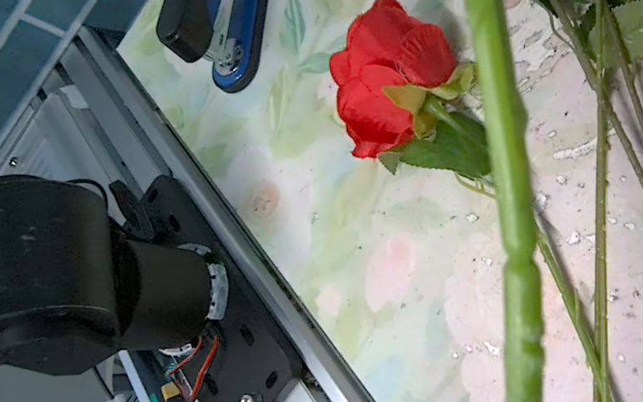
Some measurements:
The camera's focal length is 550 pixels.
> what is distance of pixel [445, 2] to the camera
35.9 centimeters
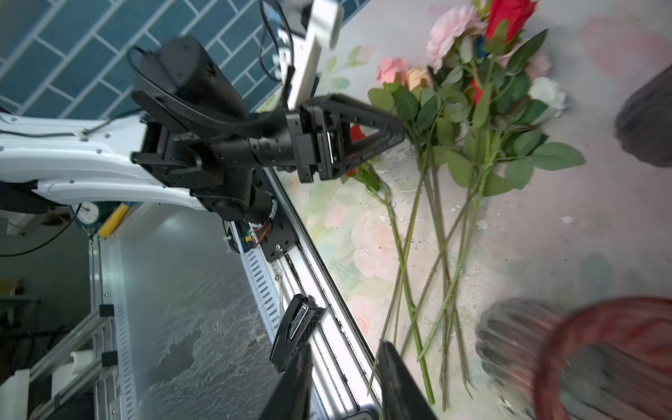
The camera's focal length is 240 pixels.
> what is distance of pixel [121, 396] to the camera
49.0 centimeters
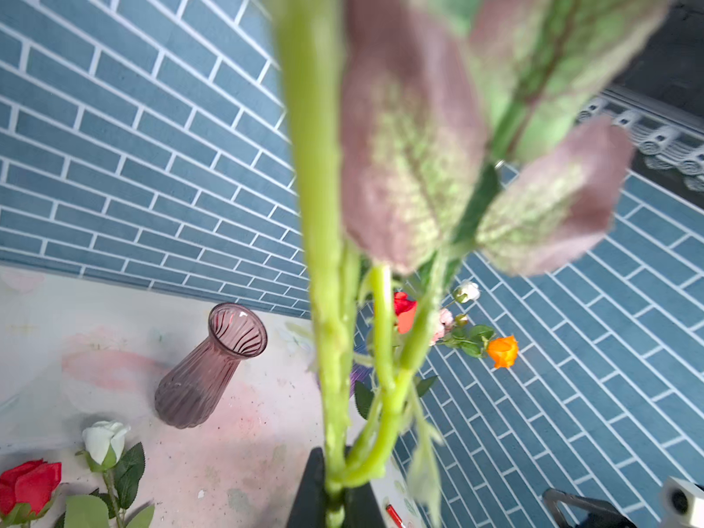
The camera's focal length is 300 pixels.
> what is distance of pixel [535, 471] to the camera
67.3 centimeters
